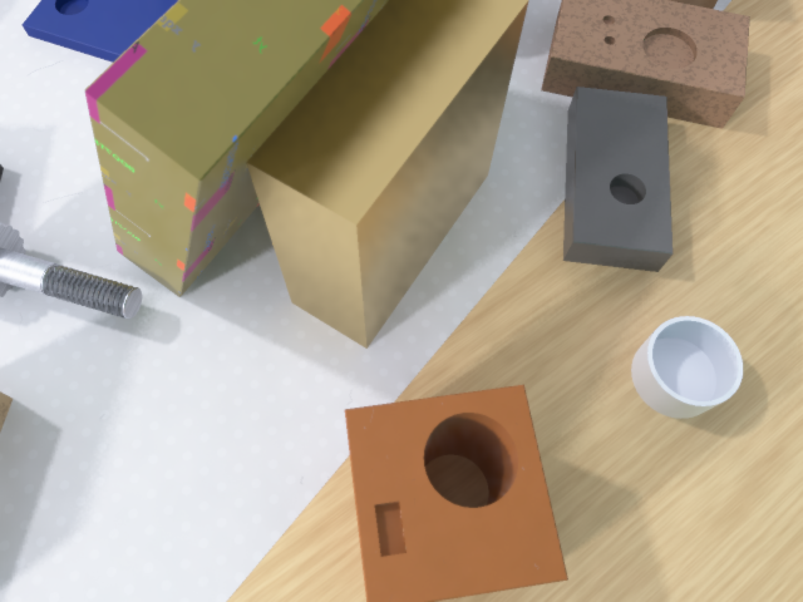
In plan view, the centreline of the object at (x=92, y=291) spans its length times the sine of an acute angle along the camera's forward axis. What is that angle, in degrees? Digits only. 17
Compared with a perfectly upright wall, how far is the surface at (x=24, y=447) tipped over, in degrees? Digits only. 90
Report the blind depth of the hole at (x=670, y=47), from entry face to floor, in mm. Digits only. 5
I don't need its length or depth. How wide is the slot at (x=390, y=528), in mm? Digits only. 8
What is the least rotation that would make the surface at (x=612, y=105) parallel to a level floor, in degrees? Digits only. 0
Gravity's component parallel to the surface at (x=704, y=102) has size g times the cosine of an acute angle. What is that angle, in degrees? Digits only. 0
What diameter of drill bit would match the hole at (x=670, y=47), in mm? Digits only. 30
